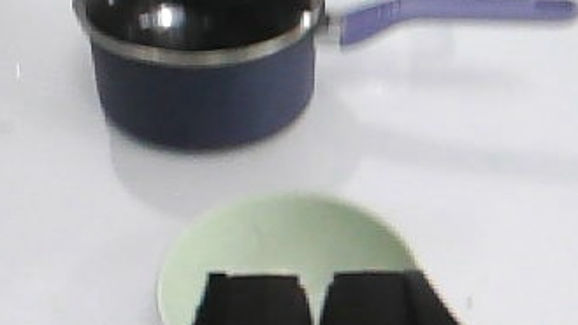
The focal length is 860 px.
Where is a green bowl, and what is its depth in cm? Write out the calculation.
Position in the image: (315, 238)
Edges: (159, 284), (401, 239)
Size in pixels = sqrt((401 - 159)^2 + (284 - 239)^2) = 246 px
Actual size: about 13.0 cm
Depth = focal length * actual size / size in pixels = 860 * 13.0 / 246 = 45.4 cm
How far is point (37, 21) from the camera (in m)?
0.73
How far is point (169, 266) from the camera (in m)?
0.44
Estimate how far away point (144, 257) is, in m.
0.52
